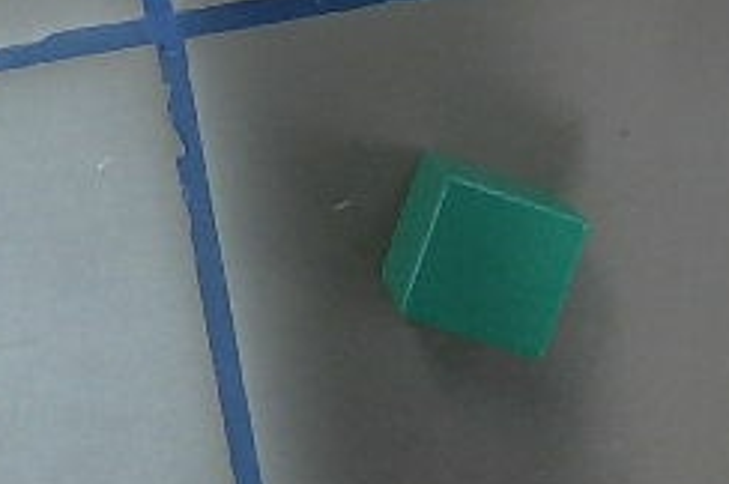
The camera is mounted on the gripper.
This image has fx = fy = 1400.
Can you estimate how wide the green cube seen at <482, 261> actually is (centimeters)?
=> About 5.8 centimeters, judging by the image.
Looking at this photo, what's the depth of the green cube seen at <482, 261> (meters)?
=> Looks like 0.452 meters.
